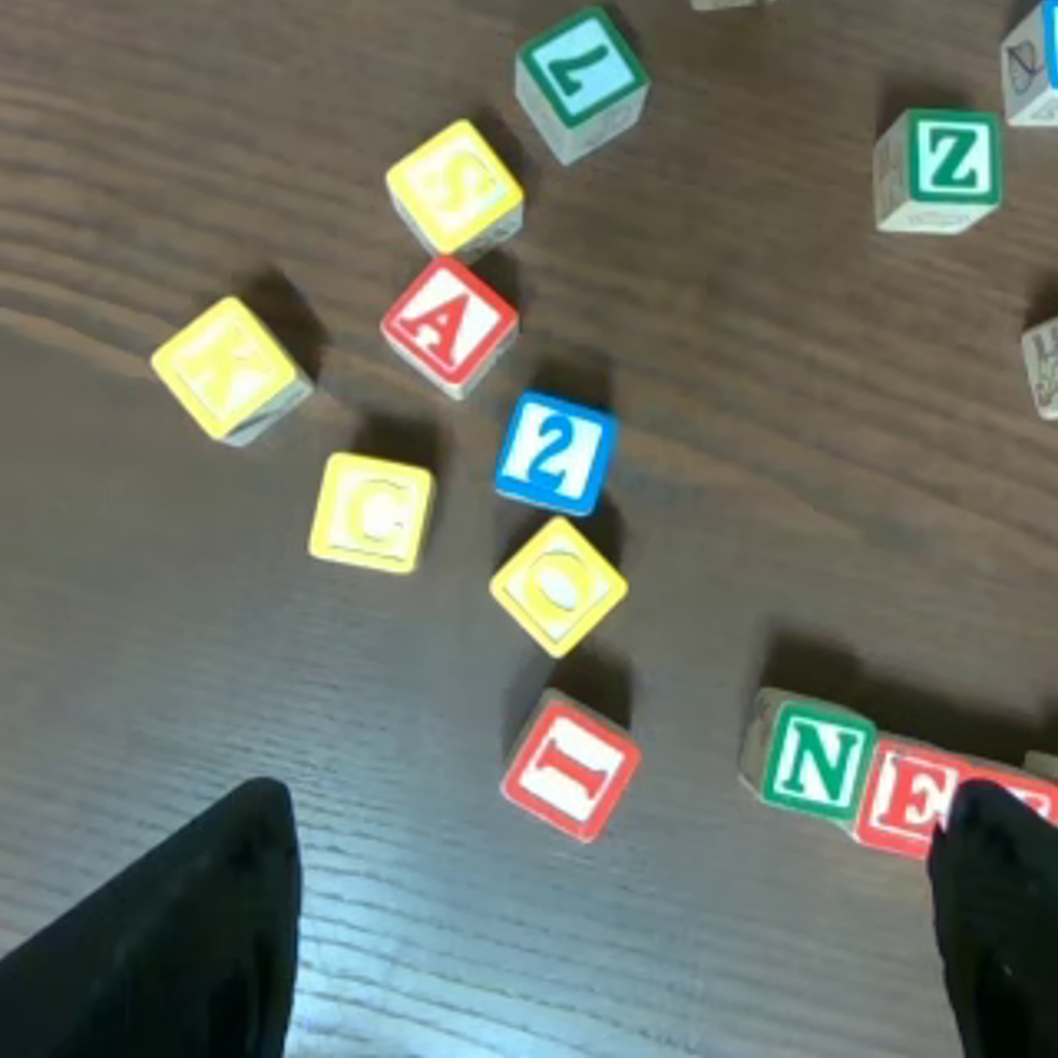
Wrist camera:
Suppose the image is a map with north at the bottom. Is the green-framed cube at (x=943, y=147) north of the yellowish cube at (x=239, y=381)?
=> no
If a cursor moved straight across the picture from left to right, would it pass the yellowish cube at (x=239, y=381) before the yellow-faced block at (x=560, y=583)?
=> yes
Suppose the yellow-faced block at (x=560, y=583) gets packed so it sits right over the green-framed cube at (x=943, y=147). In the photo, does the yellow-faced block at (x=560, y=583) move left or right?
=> right
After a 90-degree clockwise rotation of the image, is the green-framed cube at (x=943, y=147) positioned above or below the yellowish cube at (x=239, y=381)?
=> below
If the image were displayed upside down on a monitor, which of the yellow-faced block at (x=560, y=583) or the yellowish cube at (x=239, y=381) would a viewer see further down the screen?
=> the yellowish cube
